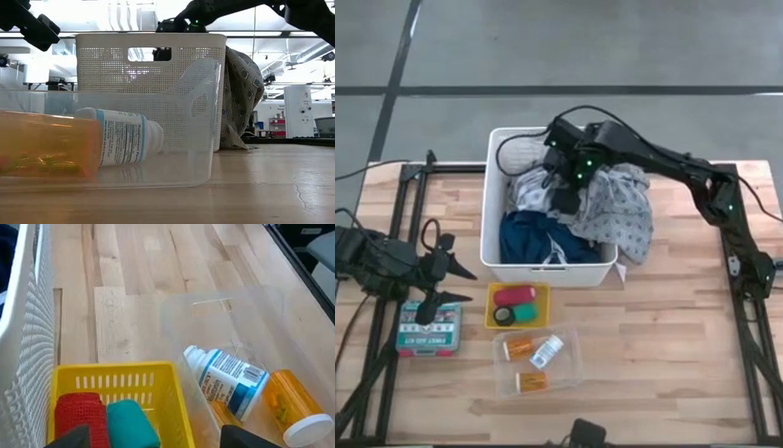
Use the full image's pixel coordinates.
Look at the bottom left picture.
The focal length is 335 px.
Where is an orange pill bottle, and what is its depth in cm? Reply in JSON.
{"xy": [294, 406], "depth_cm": 33.3}
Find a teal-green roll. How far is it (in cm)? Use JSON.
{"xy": [130, 429], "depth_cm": 28.9}
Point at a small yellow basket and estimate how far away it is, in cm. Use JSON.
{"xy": [115, 376], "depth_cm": 32.9}
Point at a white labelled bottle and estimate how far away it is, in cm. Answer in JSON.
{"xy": [228, 381], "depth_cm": 32.6}
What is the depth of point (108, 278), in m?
0.512
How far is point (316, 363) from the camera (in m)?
0.424
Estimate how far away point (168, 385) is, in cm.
32.6
